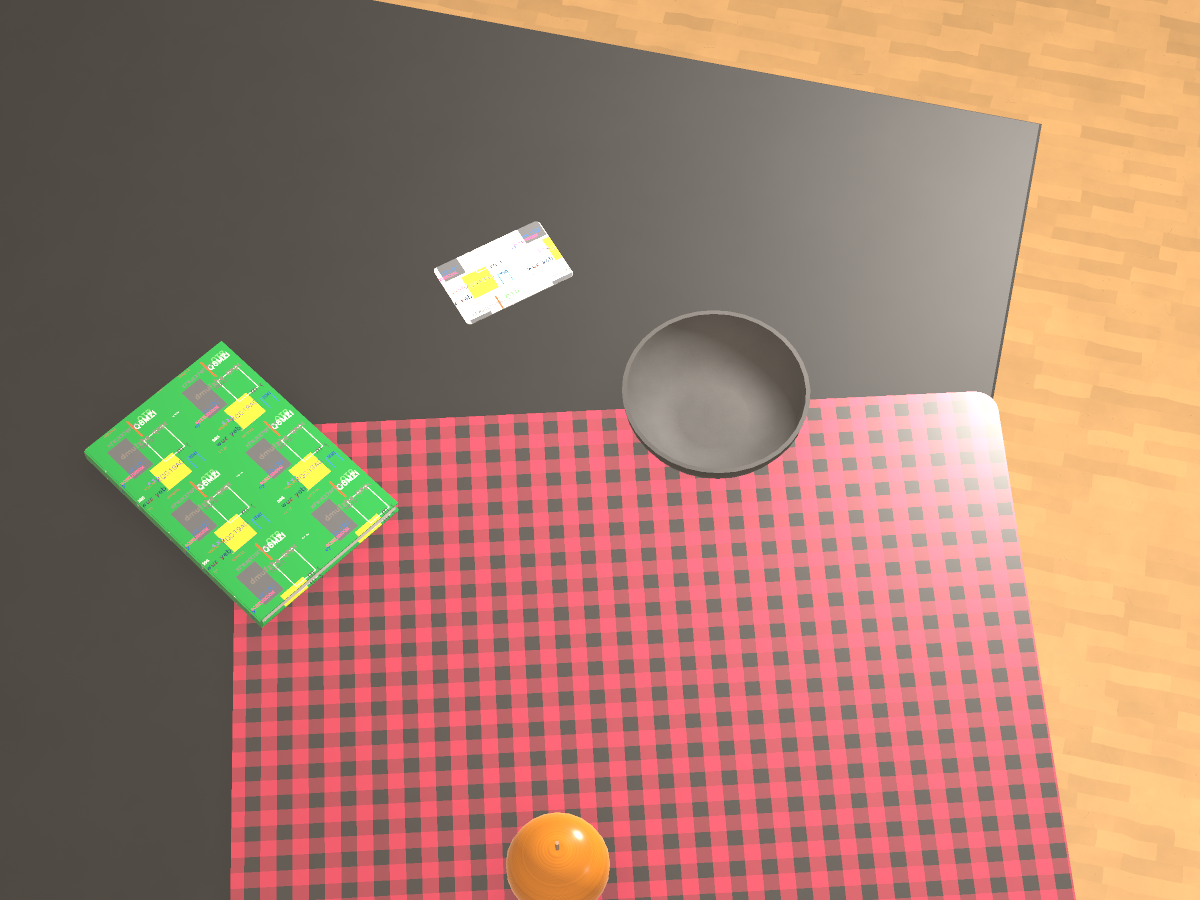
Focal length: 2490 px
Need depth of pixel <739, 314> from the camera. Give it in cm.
~171 centimeters
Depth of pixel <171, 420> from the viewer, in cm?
~170 centimeters
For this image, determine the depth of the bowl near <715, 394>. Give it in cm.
~172 centimeters
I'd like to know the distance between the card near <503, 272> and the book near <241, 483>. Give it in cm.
~25 centimeters
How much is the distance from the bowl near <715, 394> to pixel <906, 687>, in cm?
~25 centimeters
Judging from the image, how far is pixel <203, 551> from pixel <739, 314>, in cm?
~40 centimeters
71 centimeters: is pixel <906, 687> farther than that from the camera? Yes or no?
yes
